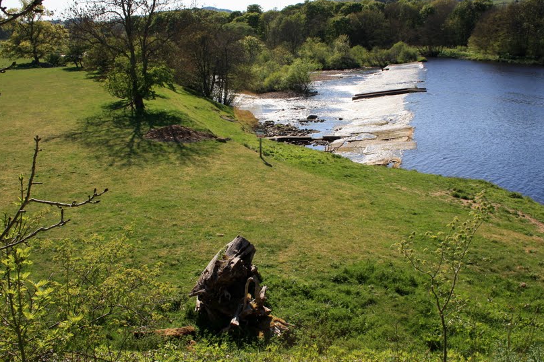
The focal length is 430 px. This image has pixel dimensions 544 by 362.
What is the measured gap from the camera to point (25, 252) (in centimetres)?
446

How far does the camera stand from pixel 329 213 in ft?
57.6

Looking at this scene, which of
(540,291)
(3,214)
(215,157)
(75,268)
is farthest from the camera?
(215,157)

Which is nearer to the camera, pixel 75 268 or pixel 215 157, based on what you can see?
pixel 75 268

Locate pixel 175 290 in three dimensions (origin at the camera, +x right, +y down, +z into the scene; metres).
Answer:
(-2.56, 2.91, 11.36)

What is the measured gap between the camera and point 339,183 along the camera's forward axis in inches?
869

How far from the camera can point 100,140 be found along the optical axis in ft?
83.3

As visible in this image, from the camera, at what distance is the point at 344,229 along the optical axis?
16.1m

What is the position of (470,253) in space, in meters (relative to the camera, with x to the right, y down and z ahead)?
(6.69, 2.45, 14.60)

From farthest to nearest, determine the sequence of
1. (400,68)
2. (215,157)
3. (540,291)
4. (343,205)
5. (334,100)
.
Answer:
(400,68), (334,100), (215,157), (343,205), (540,291)

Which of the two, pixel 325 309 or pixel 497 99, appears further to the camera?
pixel 497 99

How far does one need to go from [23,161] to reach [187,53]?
24777 millimetres

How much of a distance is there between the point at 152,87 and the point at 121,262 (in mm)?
24892

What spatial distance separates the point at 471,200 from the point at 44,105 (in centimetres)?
3134

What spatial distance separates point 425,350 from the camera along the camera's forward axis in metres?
9.44

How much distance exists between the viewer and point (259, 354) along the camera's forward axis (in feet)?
27.8

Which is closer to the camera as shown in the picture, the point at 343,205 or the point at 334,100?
the point at 343,205

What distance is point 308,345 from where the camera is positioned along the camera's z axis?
30.6 feet

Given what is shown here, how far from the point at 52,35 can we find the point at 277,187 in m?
55.1

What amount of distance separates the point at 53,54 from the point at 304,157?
49.3 meters

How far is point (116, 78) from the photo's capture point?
30.5 m

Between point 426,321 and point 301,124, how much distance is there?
1287 inches

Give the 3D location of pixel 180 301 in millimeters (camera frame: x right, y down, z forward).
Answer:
(-2365, 3121, 11016)
